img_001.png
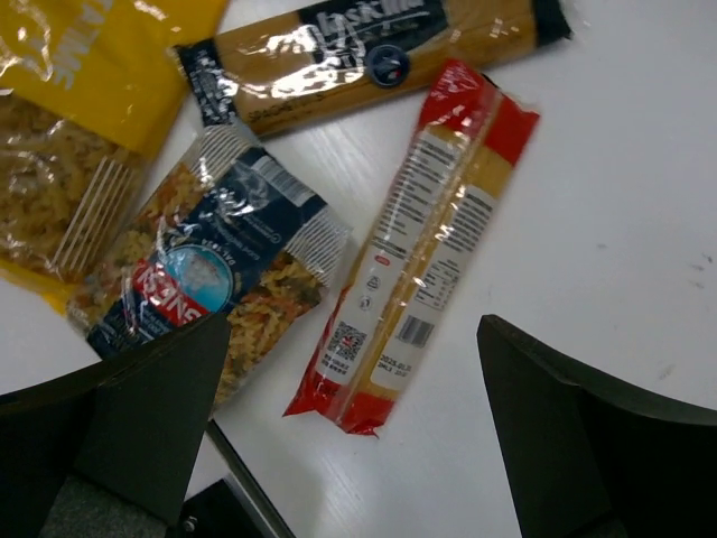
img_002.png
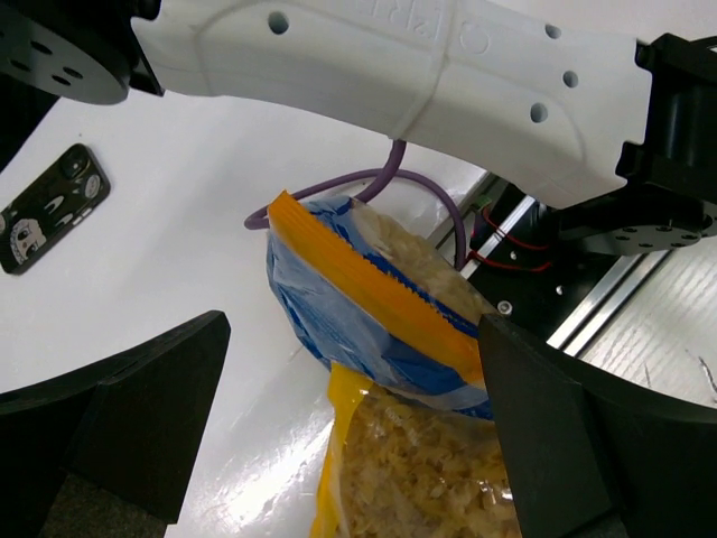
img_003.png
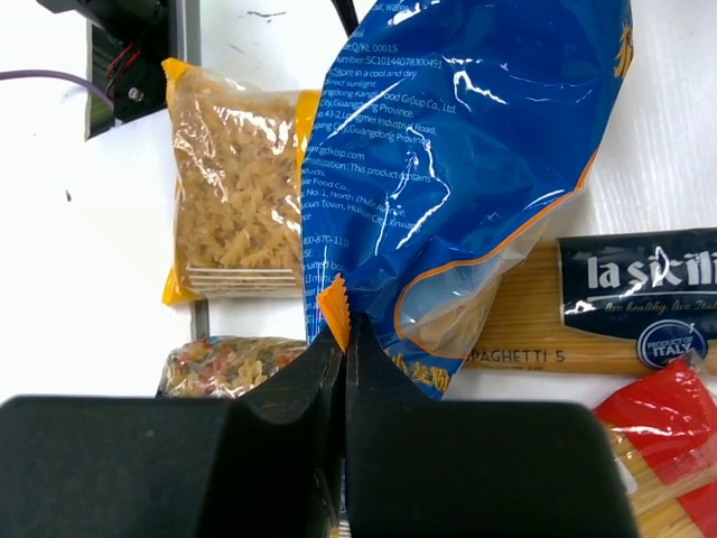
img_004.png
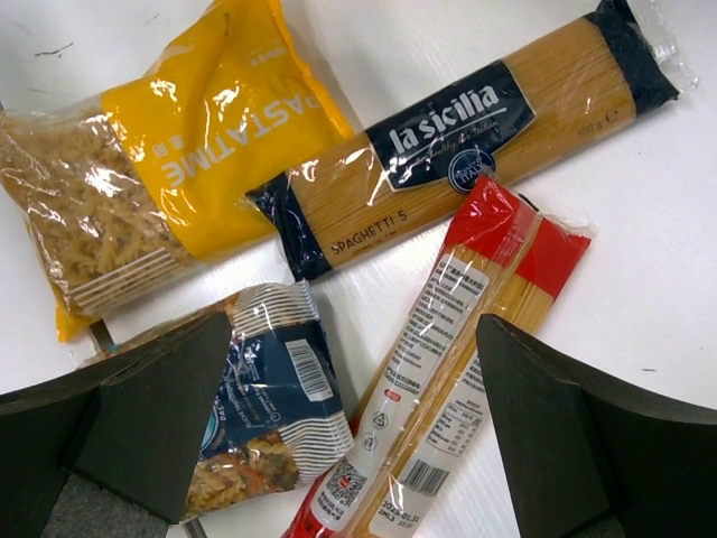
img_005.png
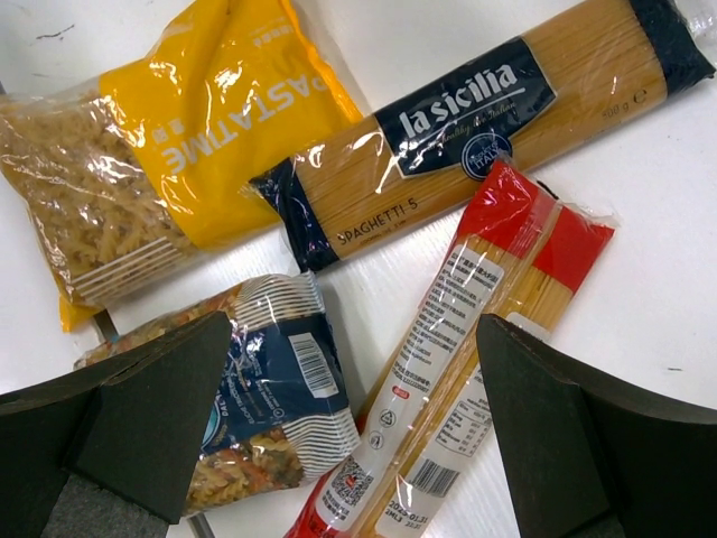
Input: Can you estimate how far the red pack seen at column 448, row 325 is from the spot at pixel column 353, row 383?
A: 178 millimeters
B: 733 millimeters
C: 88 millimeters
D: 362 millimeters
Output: C
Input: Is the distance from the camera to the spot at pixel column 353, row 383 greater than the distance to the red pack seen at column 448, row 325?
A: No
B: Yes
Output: B
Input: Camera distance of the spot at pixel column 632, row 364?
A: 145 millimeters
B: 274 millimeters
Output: B
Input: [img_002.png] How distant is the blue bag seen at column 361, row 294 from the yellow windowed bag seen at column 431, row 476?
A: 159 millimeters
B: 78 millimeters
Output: A
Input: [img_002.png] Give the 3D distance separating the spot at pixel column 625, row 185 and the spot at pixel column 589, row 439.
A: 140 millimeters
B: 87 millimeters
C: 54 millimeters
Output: A
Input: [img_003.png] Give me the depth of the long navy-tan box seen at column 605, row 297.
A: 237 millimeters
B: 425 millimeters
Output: A
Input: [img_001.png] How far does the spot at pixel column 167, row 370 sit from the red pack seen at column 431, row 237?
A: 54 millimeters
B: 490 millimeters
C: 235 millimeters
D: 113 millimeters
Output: C
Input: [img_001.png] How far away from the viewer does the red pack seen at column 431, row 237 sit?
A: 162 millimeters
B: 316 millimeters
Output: B
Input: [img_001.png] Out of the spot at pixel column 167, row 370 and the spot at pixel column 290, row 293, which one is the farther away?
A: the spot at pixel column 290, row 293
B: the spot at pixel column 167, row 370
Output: A
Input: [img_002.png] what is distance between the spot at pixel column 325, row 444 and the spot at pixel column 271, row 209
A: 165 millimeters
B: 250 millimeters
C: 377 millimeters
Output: B
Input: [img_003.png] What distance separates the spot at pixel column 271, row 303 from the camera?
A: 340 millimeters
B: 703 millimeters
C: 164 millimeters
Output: A
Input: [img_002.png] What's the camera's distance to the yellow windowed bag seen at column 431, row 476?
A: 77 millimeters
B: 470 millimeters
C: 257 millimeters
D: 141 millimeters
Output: C
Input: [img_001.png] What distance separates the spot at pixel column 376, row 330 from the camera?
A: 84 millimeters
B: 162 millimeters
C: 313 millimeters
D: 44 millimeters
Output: C
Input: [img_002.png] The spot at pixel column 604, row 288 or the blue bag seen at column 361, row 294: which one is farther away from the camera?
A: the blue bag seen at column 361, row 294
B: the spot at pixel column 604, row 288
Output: B
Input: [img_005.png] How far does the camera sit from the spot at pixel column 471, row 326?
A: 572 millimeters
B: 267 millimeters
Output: B
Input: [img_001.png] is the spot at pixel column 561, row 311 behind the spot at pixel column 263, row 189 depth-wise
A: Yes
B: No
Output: A
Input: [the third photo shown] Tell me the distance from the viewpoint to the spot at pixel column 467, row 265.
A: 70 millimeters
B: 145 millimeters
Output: B
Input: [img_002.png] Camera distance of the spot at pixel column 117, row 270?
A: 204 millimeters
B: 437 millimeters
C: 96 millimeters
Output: B
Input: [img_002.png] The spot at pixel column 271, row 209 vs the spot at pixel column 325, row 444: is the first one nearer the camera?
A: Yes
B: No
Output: A
